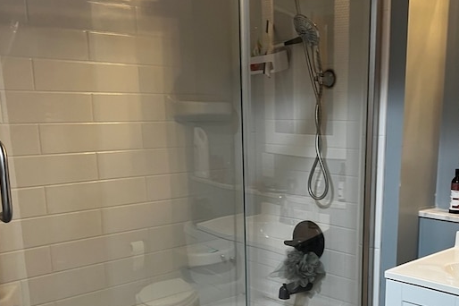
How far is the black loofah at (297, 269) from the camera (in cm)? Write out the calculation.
Endpoints: (278, 265), (325, 275)
Real size ≈ 21.6 cm
Apparent size = √((325 - 278)² + (275 - 265)²) = 48 px
Focal length ≈ 550 px
Distance = focal length × real size / apparent size = 550 × 21.6 / 48 = 247.5 cm
